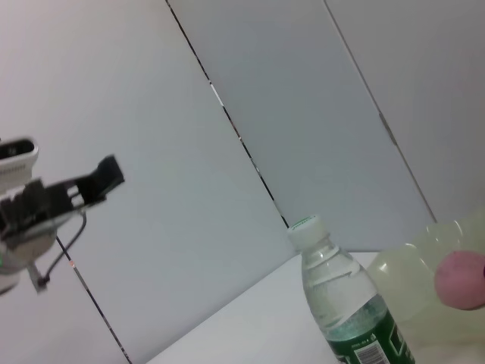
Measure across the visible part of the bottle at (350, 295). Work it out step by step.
True size ≈ 5.7 cm
Endpoints: (313, 315), (373, 284)
Size in pixels = √((373 - 313)² + (315 - 284)²) = 68 px
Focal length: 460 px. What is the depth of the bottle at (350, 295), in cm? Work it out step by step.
Distance from the camera = focal length × true size / size in pixels = 460 × 5.7 / 68 = 38.6 cm
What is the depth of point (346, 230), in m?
0.81
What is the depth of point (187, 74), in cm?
94.0
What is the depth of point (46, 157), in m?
0.82
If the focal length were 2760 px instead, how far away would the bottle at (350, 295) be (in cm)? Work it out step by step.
Distance from the camera = focal length × true size / size in pixels = 2760 × 5.7 / 68 = 231.4 cm
